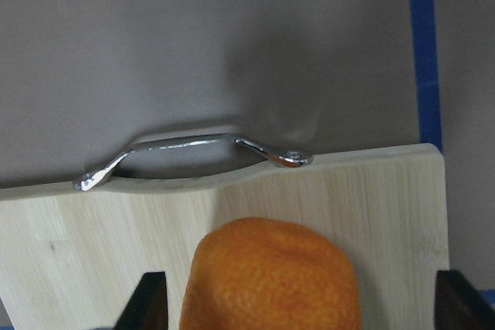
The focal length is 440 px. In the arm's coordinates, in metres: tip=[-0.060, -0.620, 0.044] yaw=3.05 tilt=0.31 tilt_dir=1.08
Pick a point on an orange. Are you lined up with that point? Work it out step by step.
Orange: at (272, 286)
Where the gripper would land: (297, 282)
Offset right in the image ≈ -0.008 m
Offset up in the image ≈ 0.009 m
Image right, in the arm's axes = (cos(yaw), sin(yaw)) = (cos(3.05), sin(3.05)) = (-0.996, 0.091)
Image up, in the arm's axes = (-sin(yaw), cos(yaw)) = (-0.091, -0.996)
Move = offset right × image right + offset up × image up = -0.008 × (-0.996, 0.091) + 0.009 × (-0.091, -0.996) = (0.007, -0.010) m
Goal = tip + move = (-0.060, -0.620) + (0.007, -0.010) = (-0.053, -0.630) m
Length of the move = √(0.007² + (-0.010)²) = 0.012 m
Lined up (within 0.02 m)? 0.012 < 0.02, so yes
